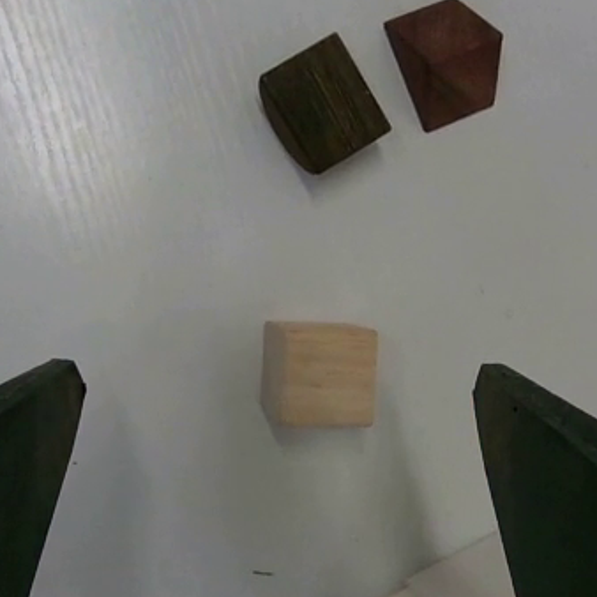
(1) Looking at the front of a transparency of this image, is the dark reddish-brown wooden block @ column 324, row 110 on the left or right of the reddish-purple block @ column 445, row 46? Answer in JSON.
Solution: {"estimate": "left"}
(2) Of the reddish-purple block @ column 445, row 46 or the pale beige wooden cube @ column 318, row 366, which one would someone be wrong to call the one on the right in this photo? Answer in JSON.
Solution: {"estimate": "the pale beige wooden cube"}
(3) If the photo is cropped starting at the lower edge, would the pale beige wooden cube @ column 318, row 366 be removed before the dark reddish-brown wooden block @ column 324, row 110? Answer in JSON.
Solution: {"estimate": "yes"}
